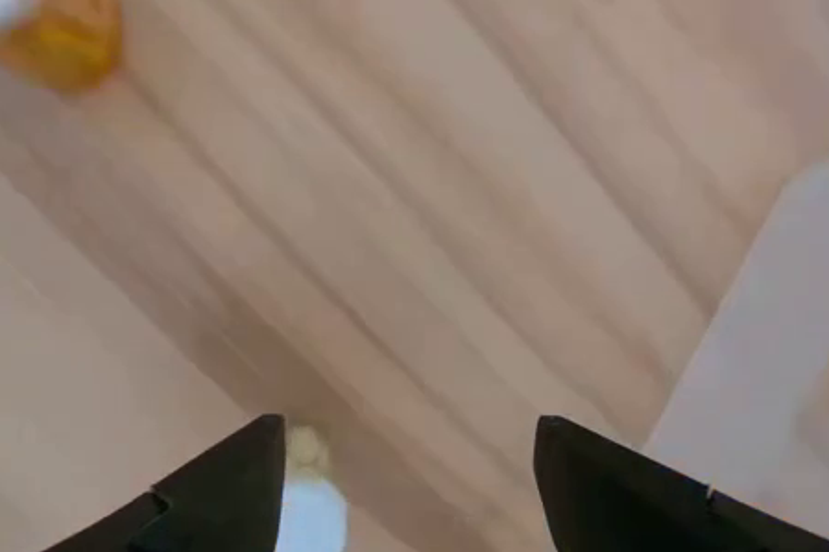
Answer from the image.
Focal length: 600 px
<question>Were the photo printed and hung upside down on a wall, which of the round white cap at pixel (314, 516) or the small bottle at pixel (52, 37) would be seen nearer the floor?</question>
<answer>the small bottle</answer>
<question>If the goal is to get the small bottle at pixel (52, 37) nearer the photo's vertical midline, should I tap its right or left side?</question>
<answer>left</answer>
